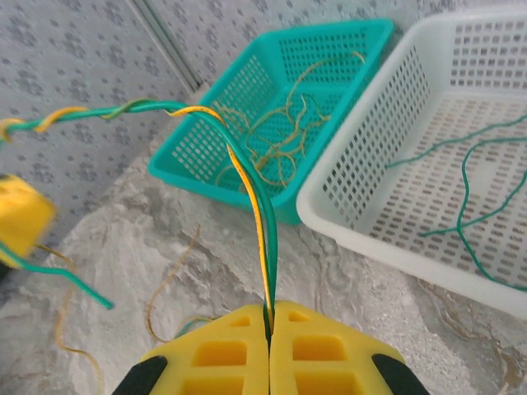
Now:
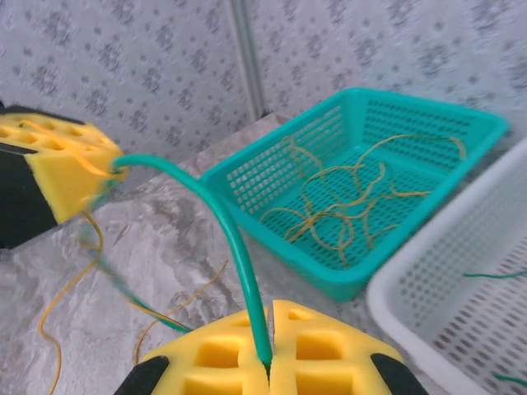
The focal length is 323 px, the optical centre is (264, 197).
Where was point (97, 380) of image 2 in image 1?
[124, 353]
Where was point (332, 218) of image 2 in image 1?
[276, 158]
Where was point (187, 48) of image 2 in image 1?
[99, 47]
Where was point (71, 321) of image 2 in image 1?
[87, 320]
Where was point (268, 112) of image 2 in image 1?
[201, 82]
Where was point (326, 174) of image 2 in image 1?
[263, 121]
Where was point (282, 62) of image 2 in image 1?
[193, 30]
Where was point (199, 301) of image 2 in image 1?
[185, 266]
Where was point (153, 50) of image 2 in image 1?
[68, 61]
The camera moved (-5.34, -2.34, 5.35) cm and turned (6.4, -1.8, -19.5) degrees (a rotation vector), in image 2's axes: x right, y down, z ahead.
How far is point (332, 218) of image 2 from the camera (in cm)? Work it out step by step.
Same point in image 1: (276, 158)
Lens distortion: small
Corrected for the turn = (276, 158) rotated by (-6.4, 1.8, 19.5) degrees = (292, 201)
Shift in x = 292 - 332 = -40 px
Pixels from centre = 292 - 264 = 28 px
Depth = (focal length × move right - pixels from centre × move ahead) / shift = (323 × (-5.34) - 28 × 5.35) / (-40) = (-1724.82 - 149.8) / (-40) = -1874.62 / (-40) = 46.9 cm
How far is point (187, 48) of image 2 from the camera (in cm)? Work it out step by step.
Same point in image 1: (99, 47)
Lens distortion: small
Corrected for the turn = (99, 47) rotated by (-6.4, 1.8, 19.5) degrees = (169, 49)
Shift in x = 169 - 187 = -18 px
Pixels from centre = 169 - 264 = -95 px
Depth = (focal length × move right - pixels from centre × move ahead) / shift = (323 × (-5.34) - (-95) × 5.35) / (-18) = (-1724.82 - (-508.25)) / (-18) = -1216.57 / (-18) = 67.6 cm
